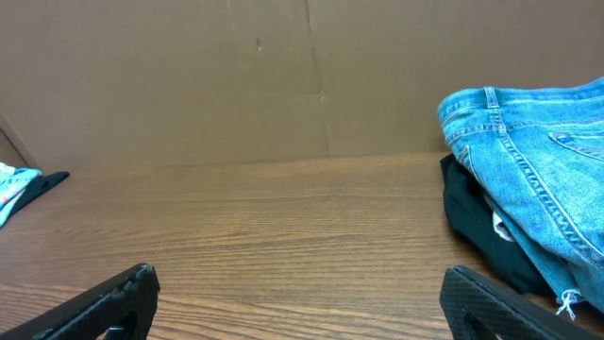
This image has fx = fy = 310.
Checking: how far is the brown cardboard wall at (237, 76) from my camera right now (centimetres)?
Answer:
60.1
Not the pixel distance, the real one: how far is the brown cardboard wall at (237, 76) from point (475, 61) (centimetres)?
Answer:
42.7
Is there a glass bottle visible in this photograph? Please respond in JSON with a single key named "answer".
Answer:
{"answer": "no"}
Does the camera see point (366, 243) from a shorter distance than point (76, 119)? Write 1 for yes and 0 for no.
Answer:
1
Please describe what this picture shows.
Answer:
The picture shows a wooden surface in front of a plain brown wall, with blue denim and black fabric on the right, a small bundle of fabric at the left edge, and two dark gripper fingers at the bottom.
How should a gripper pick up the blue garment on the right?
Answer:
It should pinch a fold of the fabric firmly and lift it slowly, so that the dark cloth beneath is not dragged along.
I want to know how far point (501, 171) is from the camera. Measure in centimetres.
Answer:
32.7
